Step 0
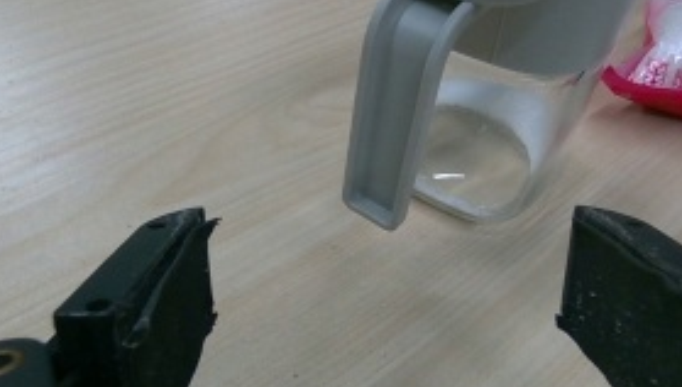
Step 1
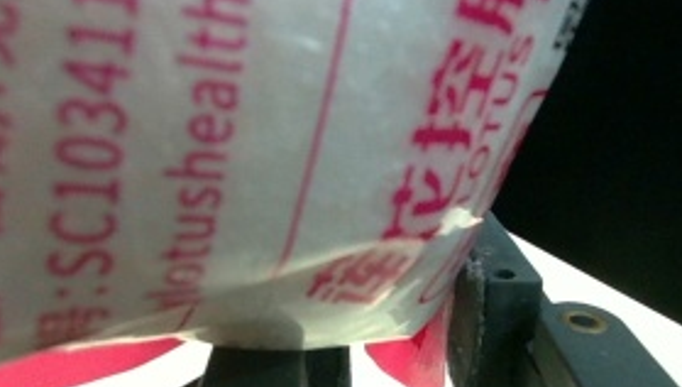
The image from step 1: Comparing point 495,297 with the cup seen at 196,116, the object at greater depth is point 495,297.
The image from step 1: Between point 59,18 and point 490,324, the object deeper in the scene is point 490,324.
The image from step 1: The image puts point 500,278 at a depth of 7.5 centimetres.
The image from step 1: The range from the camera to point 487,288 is 7.4 centimetres.
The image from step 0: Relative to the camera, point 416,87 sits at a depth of 13.7 centimetres.
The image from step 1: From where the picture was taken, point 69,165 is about 4.2 centimetres away.
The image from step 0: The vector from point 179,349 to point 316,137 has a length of 15.6 centimetres.
